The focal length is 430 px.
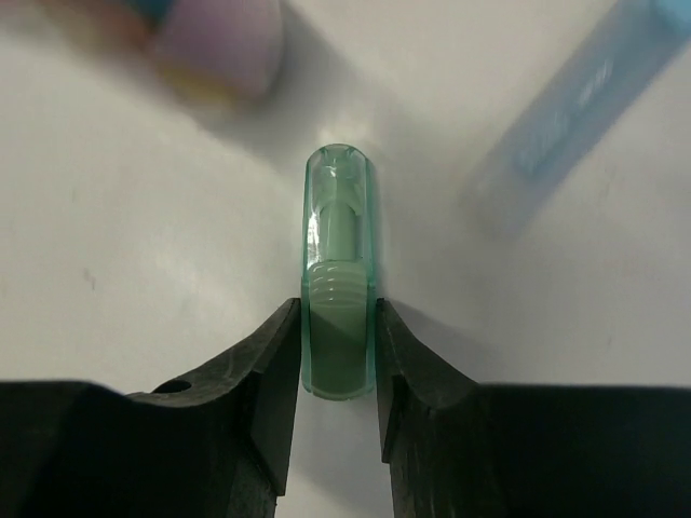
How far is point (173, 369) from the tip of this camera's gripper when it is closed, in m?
0.067

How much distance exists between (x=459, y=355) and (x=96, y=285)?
0.440 ft

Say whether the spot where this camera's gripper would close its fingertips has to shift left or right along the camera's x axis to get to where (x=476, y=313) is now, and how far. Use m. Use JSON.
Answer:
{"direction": "right", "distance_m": 0.048}

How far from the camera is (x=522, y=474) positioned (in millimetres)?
30

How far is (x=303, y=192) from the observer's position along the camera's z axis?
143 millimetres

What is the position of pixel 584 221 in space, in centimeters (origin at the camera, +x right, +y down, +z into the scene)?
(7.7, -1.1, 14.0)

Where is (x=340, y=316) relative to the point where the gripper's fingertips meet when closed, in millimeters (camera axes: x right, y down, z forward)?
(1, 0, -15)

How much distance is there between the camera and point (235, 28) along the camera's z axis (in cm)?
13.4

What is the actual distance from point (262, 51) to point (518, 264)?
110 millimetres

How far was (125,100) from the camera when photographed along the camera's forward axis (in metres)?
0.141

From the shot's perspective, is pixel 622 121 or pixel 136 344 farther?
pixel 136 344

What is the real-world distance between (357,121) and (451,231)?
0.157 ft

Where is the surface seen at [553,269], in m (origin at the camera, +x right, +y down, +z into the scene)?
(0.068, 0.005, 0.144)

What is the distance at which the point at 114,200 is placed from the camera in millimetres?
147

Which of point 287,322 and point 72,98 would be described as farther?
point 72,98

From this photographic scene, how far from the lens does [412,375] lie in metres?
0.081

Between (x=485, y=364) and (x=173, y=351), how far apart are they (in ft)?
0.375

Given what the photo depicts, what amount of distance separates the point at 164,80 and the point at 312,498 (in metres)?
0.162

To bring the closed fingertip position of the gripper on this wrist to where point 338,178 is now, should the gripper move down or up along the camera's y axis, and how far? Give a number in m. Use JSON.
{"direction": "up", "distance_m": 0.042}

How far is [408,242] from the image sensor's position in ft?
0.475

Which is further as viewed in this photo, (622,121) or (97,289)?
(97,289)

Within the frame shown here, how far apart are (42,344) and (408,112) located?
159 mm

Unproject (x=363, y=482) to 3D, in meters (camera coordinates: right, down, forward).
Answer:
(0.003, 0.088, 0.163)

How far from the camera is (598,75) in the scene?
0.425 feet

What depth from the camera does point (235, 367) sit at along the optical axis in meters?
0.086
